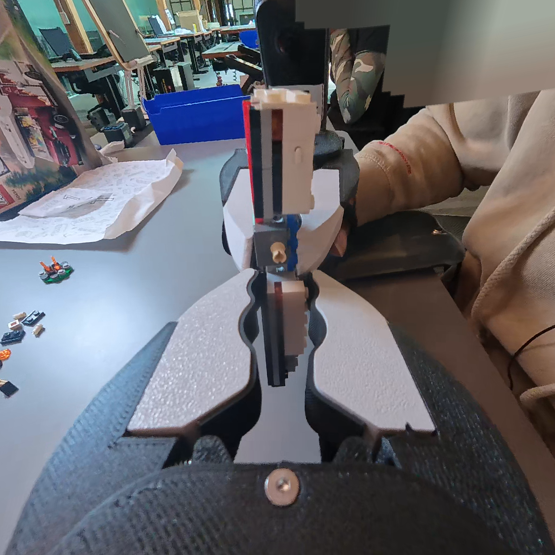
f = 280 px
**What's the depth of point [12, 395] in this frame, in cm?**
22.6 cm

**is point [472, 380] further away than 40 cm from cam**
no

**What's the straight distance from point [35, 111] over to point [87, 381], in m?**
0.510 m

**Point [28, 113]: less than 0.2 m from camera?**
no

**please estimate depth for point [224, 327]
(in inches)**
3.6 in

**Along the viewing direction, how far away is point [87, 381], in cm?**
23.0 cm

